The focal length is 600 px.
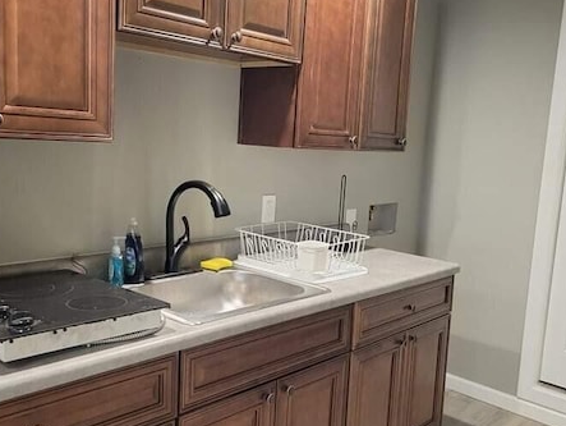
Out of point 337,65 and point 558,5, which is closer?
point 337,65

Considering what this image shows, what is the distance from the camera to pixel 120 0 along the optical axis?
1573 mm

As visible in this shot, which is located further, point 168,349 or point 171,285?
point 171,285

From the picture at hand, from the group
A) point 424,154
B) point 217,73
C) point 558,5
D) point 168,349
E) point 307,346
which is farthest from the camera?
point 424,154

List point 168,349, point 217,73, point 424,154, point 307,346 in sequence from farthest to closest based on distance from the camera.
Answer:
point 424,154
point 217,73
point 307,346
point 168,349

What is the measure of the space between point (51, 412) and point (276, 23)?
1381 millimetres

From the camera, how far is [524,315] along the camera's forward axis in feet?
10.5

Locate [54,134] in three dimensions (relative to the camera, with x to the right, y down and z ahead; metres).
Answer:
(-0.57, -0.19, 1.48)

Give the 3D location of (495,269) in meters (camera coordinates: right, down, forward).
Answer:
(1.16, 0.31, 3.27)

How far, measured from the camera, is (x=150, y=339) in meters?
1.47

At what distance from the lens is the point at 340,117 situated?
2344 mm

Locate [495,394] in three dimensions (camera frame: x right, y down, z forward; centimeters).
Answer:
(118, 101, 331)

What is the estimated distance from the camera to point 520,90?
309 cm

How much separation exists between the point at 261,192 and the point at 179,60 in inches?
26.6

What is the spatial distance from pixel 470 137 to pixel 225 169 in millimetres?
1587

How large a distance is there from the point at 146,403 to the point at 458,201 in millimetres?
2384

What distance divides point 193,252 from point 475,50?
6.51ft

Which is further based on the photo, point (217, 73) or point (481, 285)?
point (481, 285)

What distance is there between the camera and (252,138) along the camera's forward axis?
2346 millimetres

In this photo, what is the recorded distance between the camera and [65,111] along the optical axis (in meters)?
1.50

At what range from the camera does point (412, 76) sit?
3267 millimetres

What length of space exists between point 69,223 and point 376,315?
1110 millimetres

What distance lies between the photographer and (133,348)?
1.41 m
